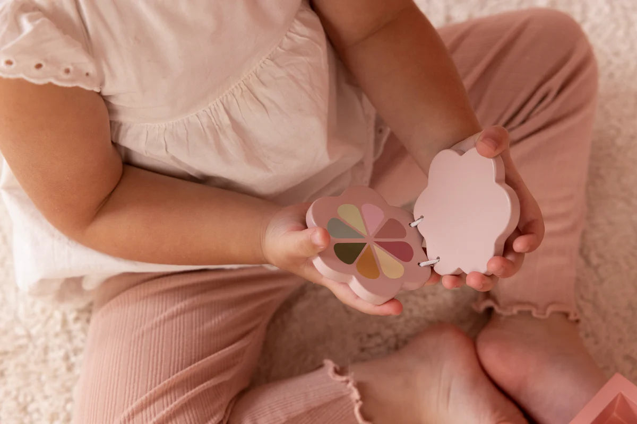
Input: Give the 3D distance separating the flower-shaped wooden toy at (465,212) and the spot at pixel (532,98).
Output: 7 in
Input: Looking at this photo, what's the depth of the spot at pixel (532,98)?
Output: 25 in
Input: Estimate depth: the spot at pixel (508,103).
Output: 25 in
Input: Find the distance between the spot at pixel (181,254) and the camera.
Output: 22 in
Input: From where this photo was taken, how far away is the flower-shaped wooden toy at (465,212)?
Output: 20 in
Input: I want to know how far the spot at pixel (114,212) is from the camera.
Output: 22 in
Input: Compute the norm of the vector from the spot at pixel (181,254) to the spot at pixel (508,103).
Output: 11 in
